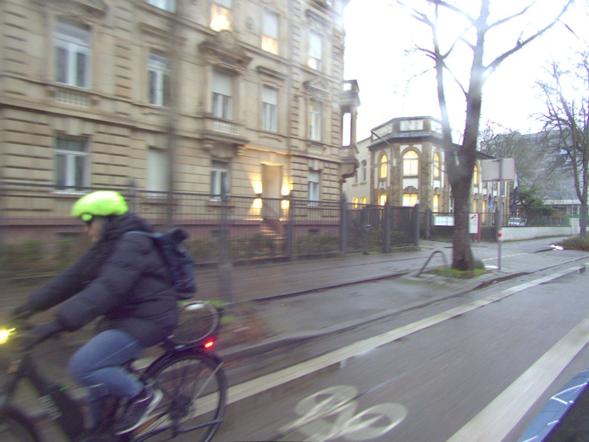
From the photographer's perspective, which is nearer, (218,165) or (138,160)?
(138,160)

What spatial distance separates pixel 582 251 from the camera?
20.8 meters

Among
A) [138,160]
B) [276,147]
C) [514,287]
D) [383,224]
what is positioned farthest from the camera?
[276,147]

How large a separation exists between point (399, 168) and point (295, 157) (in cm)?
1442

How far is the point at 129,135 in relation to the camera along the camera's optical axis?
13604mm

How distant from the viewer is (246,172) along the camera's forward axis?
17666mm

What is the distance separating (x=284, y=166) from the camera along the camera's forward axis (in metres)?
19.5

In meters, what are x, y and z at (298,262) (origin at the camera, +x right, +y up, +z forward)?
(0.11, -1.24, 11.39)

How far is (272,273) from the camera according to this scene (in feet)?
30.7

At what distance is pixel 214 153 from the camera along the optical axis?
53.9ft

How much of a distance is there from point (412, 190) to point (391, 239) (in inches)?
627

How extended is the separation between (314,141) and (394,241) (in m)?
7.63

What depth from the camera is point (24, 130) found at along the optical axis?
11229 mm

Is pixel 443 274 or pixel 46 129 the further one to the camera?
pixel 46 129

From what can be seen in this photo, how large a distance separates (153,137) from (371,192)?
80.3 ft

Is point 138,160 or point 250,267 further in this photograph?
point 138,160

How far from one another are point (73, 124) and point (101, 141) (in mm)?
1025

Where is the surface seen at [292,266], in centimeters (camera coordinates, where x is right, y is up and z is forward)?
(-8, -125, 1057)

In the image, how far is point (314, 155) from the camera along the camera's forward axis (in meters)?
20.6

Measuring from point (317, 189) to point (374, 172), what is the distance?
573 inches

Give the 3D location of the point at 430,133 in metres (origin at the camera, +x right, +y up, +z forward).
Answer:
(11.04, 6.89, 30.50)

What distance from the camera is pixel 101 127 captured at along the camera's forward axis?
1281 cm

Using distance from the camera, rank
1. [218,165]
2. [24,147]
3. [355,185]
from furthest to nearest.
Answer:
[355,185]
[218,165]
[24,147]
